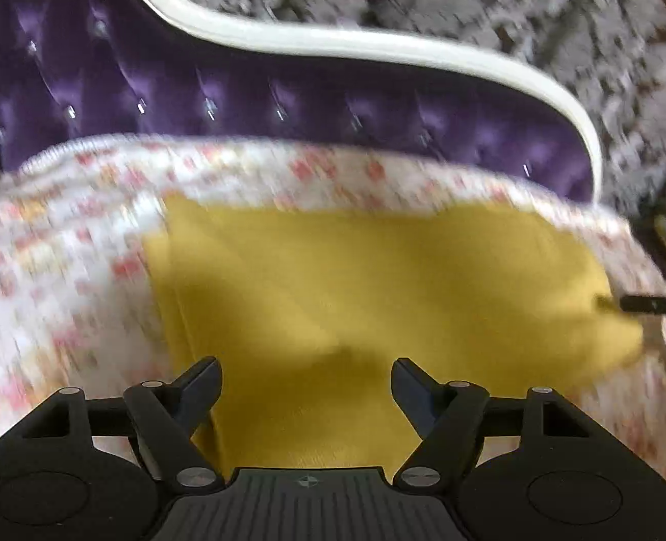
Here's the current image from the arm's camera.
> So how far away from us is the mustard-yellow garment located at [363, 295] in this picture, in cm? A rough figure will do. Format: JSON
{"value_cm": 26}
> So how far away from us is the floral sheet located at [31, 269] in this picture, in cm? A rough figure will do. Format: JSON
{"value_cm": 21}
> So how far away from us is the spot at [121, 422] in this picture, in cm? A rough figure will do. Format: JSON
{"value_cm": 8}
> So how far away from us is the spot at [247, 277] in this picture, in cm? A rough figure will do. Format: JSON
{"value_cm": 24}
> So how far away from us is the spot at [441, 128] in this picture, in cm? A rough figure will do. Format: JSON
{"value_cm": 47}
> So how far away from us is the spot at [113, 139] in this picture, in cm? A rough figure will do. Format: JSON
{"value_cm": 38}
